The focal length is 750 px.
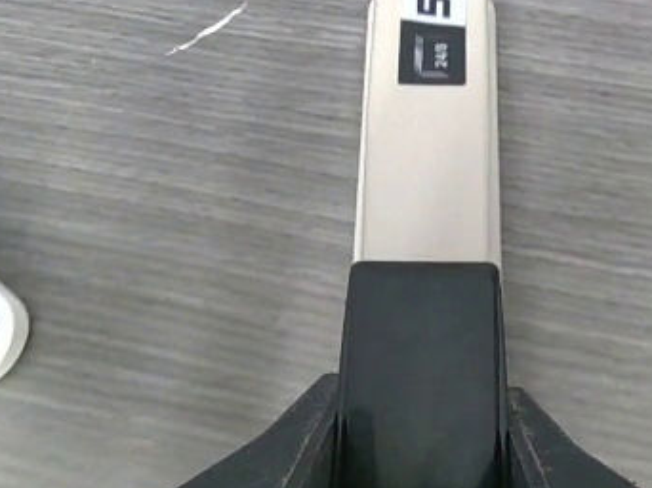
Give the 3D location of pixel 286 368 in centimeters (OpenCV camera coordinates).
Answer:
(-1.0, 3.3, 19.8)

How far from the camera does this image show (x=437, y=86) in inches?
5.87

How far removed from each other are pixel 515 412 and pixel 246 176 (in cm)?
11.3

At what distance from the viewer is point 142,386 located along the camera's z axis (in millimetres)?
211

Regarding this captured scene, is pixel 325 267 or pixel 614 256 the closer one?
pixel 614 256

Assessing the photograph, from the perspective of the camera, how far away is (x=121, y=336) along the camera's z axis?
0.215m

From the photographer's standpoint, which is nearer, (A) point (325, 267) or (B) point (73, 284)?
(A) point (325, 267)

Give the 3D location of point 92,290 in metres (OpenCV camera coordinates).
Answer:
(-0.065, 0.014, 0.220)

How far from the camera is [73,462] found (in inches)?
8.48

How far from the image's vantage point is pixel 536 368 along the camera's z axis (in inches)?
6.99

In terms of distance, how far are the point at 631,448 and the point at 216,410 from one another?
0.356 feet

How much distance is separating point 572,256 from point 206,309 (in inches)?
3.86

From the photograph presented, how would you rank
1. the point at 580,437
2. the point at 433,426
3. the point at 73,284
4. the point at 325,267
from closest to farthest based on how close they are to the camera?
the point at 433,426 → the point at 580,437 → the point at 325,267 → the point at 73,284

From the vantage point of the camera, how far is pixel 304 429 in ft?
0.373

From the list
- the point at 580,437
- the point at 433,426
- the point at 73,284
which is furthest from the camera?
the point at 73,284

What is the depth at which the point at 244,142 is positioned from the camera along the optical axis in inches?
8.26

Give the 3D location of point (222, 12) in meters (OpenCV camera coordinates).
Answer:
(-0.028, -0.063, 0.217)

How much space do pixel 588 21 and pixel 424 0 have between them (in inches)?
1.78

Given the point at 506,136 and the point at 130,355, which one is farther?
the point at 130,355

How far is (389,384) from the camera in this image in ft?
0.380

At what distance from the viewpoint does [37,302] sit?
0.225 metres

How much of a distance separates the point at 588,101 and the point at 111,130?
13.1 cm

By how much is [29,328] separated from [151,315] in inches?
1.50
